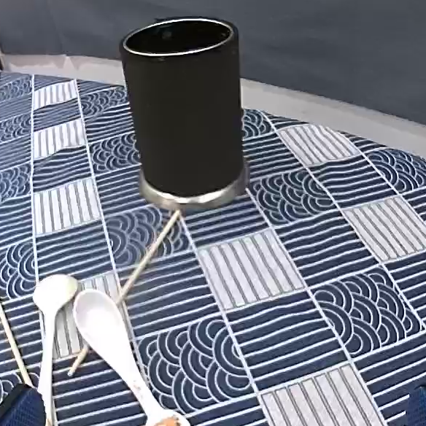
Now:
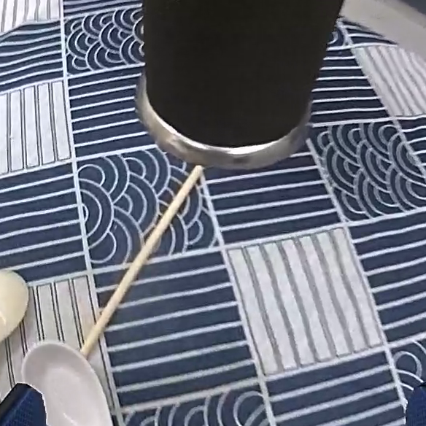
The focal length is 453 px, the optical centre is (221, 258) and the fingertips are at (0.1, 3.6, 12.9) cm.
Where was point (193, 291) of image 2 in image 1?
[177, 272]
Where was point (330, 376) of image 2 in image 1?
[269, 306]
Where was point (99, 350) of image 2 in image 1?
[121, 307]
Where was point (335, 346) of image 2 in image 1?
[270, 291]
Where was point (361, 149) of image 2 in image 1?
[282, 188]
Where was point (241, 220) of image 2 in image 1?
[206, 234]
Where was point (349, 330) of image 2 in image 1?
[280, 282]
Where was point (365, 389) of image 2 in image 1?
[294, 312]
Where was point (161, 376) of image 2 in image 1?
[159, 318]
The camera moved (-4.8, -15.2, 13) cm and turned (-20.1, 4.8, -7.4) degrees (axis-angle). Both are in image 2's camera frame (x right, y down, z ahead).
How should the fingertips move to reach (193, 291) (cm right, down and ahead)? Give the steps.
Match in image 1: (177, 272)
Lens distortion: small
Corrected for the turn = (177, 272) rotated by (20.1, -4.8, 7.4) degrees = (144, 98)
Shift in y = 98 - 291 = -193 px
Pixels from centre = 98 - 258 = -160 px
Depth = (focal length * move down - pixels from centre * move ahead) / shift = (453 * (-15.2) - (-160) * 13) / (-193) = (-6885.6 - (-2080)) / (-193) = -4805.6 / (-193) = 24.9 cm
Right of the camera = (x - centre x) * depth / focal length = (193 - 221) * 24.9 / 453 = -1.5 cm
Down from the camera = (y - centre y) * depth / focal length = (291 - 258) * 24.9 / 453 = 1.8 cm
Offset = (right, down, depth) - fingertips = (-1.5, 1.8, 24.9) - (0.1, 3.6, 12.9) = (-1.6, -1.8, 12.0) cm
If I closed now, would that point be between the fingertips? no
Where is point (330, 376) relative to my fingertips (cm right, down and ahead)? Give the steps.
Match in image 1: (269, 306)
Lens distortion: small
Corrected for the turn = (269, 306) rotated by (20.1, -4.8, 7.4) degrees = (235, 149)
Shift in y = 149 - 376 = -227 px
Pixels from centre = 149 - 258 = -109 px
Depth = (focal length * move down - pixels from centre * move ahead) / shift = (453 * (-15.2) - (-109) * 13) / (-227) = (-6885.6 - (-1417)) / (-227) = -5468.6 / (-227) = 24.1 cm
Right of the camera: about 6.1 cm
Down from the camera: about 6.5 cm
Offset = (right, down, depth) - fingertips = (6.1, 6.5, 24.1) - (0.1, 3.6, 12.9) = (6.0, 2.9, 11.2) cm
If I closed now, would that point be between the fingertips? no
